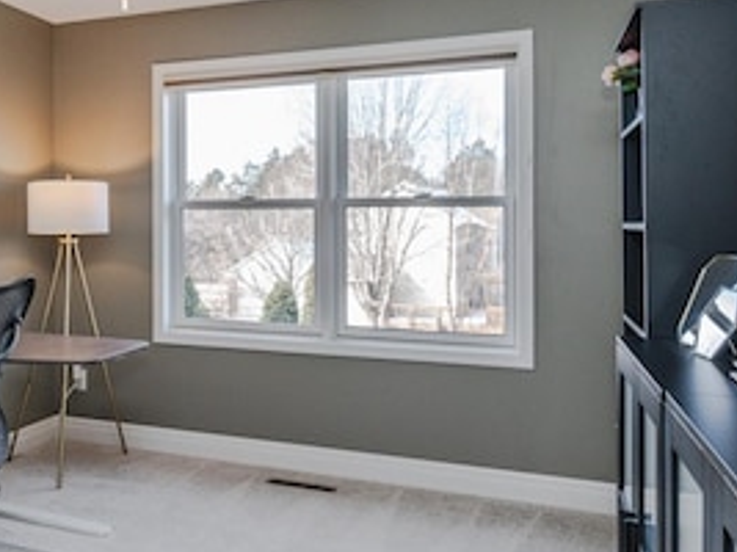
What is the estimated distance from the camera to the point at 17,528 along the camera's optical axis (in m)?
3.22

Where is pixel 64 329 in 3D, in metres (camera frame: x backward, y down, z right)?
(-4.55, 0.33, -1.85)

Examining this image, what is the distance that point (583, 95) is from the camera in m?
3.99

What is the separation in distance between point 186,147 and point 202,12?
0.76 metres

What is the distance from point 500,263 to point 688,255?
1.72m

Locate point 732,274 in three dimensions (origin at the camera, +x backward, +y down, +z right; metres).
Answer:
(-2.26, 0.00, 0.89)

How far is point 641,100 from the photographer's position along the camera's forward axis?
8.57 ft

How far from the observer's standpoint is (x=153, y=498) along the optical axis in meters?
3.72

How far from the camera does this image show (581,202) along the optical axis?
402 cm

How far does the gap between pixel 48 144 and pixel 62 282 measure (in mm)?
854

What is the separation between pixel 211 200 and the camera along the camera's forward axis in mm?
4597

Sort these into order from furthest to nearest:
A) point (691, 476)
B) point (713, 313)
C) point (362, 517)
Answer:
point (362, 517), point (713, 313), point (691, 476)

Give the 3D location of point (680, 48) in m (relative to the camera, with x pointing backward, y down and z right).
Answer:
(-2.51, -0.64, 0.84)

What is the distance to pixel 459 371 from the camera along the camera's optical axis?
4.17 metres

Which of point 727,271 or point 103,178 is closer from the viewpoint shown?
point 727,271

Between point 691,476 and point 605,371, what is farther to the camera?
point 605,371

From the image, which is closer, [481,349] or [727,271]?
[727,271]

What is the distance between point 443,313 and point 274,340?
0.92m

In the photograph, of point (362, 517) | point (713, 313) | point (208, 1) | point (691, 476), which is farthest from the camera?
point (208, 1)

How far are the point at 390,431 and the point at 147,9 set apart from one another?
273cm

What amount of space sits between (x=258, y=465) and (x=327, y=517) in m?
0.85

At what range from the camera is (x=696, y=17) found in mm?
2518

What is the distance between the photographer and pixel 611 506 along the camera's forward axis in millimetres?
3956
